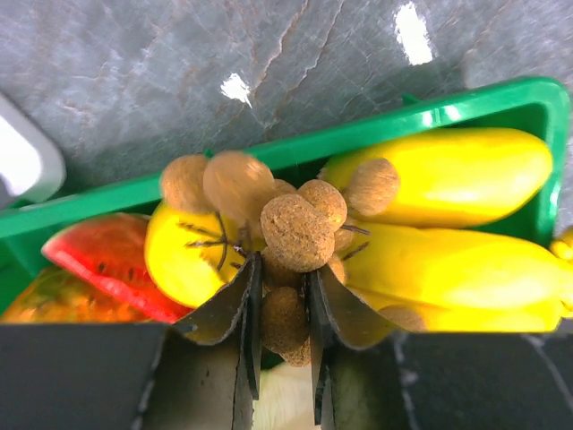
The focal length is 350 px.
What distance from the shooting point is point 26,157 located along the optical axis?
0.209m

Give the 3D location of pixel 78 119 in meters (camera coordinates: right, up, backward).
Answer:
(-0.135, 0.061, -0.221)

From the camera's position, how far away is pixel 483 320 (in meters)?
0.164

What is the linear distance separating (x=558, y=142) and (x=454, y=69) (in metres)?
0.075

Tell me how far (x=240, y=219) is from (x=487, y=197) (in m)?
0.118

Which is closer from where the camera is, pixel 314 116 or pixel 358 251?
pixel 358 251

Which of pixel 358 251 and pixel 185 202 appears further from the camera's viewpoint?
pixel 358 251

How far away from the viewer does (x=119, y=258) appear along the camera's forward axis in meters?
0.191

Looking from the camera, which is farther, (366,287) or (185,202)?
(366,287)

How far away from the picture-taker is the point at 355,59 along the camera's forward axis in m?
0.209

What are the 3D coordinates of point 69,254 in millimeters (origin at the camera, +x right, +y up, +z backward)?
(-114, -20, -178)

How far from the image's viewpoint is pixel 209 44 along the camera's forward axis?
0.203 m

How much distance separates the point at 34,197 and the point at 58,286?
2.26 inches

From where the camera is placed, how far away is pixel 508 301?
159 mm

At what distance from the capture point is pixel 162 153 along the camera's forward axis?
0.232 metres

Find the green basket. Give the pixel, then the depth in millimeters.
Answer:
[385, 130], 167 millimeters

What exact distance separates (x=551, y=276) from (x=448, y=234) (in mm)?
50

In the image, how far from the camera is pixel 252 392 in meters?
0.110
